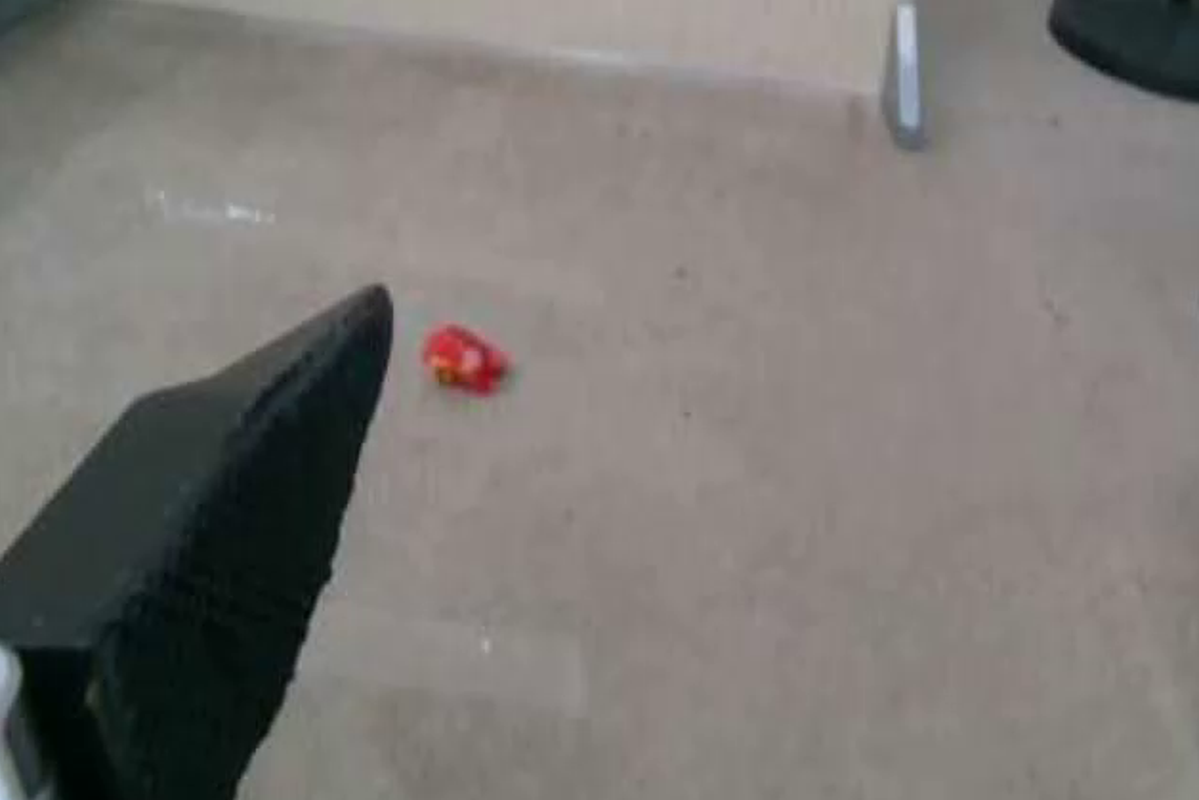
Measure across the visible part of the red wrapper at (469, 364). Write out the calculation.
Actual span ~ 7.0 cm
Opposite edges: (425, 342), (503, 381)
Span in the image = sqrt((503 - 425)**2 + (381 - 342)**2) = 87 px
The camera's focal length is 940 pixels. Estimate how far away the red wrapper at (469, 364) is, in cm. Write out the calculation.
Distance = focal length * actual span / span in the image = 940 * 7.0 / 87 = 75.6 cm
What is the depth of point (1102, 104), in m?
1.390
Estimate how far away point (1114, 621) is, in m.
0.659
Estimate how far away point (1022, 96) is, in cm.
138.2
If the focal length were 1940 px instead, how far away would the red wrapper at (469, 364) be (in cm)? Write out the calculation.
Distance = focal length * actual span / span in the image = 1940 * 7.0 / 87 = 156.1 cm
